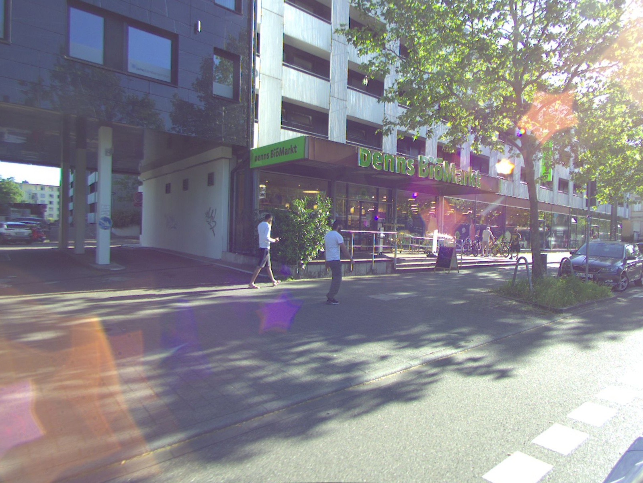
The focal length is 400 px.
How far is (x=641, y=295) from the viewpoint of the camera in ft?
35.7

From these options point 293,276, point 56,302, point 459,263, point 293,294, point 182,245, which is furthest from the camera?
point 182,245

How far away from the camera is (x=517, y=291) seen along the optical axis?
9882 millimetres

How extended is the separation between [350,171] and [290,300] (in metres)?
9.93

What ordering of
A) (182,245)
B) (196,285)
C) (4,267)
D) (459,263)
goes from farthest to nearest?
(182,245) > (459,263) > (4,267) > (196,285)

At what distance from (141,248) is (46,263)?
8.19m

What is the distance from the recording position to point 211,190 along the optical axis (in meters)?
16.0

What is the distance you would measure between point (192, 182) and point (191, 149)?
1367 mm

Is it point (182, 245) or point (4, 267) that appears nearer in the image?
point (4, 267)

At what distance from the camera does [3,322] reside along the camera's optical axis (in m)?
5.80

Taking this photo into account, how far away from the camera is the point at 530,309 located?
26.3 feet

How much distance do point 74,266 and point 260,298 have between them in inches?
309

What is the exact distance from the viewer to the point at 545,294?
8.86 meters

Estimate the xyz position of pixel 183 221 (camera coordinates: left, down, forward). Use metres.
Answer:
(6.31, -0.87, 18.37)

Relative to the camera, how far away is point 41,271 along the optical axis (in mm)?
11369

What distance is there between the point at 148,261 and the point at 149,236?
8.78 m

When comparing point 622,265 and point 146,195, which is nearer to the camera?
point 622,265

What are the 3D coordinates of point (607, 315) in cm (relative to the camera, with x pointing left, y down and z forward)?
(-571, 141, 783)

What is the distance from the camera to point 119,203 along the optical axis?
2140 inches

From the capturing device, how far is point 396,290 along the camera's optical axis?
32.6 feet

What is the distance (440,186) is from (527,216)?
22.2 meters

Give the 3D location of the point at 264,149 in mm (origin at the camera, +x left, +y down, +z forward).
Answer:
(1956, -3042, 13787)

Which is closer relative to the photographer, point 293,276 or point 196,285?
point 196,285
